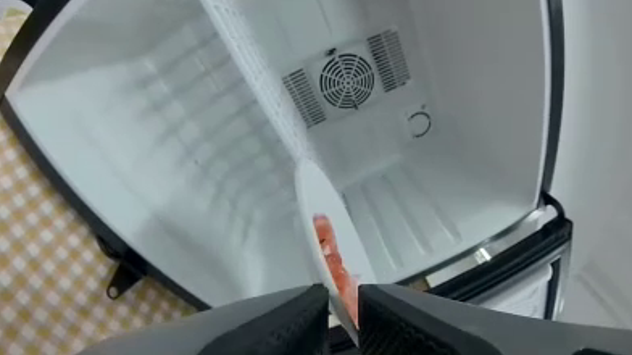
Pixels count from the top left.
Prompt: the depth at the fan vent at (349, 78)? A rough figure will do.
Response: 34 centimetres

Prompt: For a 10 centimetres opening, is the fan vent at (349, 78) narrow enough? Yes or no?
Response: yes

